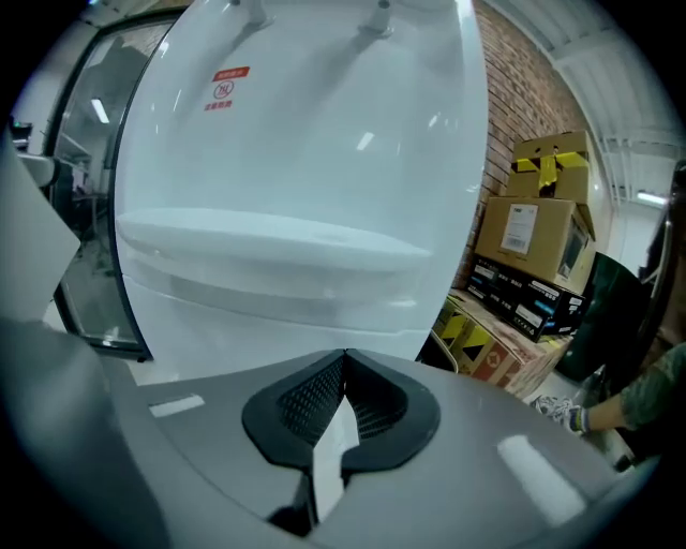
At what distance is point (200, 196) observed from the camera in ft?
0.368

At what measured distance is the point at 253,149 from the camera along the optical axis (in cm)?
9.2

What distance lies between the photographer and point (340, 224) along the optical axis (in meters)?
0.110

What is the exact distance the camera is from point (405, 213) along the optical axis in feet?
0.355

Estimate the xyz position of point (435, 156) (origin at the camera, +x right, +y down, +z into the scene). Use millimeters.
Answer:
(66, -83, 93)

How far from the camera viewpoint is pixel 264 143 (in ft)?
0.299

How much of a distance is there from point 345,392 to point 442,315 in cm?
46.7

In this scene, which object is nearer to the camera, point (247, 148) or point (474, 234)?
point (247, 148)

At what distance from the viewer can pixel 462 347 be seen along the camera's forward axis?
0.351 meters

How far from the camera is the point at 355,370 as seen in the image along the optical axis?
91 millimetres

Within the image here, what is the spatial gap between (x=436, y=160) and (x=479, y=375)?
1.516 feet

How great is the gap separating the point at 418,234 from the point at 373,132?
0.081 m

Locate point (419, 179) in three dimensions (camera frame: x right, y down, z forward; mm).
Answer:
(54, -66, 101)

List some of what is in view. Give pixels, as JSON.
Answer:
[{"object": "rounded drip ledge", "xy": [269, 241]}]

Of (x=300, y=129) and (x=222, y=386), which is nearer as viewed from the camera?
(x=222, y=386)

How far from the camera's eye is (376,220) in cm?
11.0

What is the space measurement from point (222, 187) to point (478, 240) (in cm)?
76.4

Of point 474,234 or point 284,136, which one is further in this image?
point 474,234
